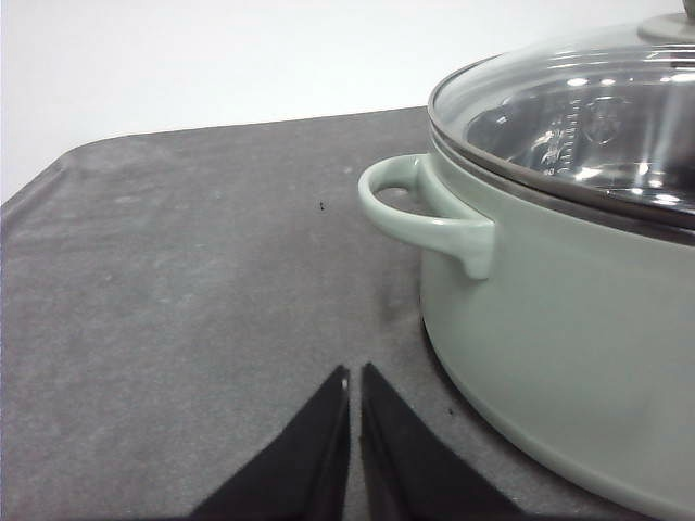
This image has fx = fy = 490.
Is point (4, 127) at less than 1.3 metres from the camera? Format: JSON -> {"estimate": true}
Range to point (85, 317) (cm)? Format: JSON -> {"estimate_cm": 36.0}
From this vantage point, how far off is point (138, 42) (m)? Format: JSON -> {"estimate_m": 0.654}
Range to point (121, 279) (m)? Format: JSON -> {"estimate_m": 0.399}
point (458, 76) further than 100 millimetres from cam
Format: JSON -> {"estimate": true}
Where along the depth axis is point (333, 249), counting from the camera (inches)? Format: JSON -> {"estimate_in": 16.2}
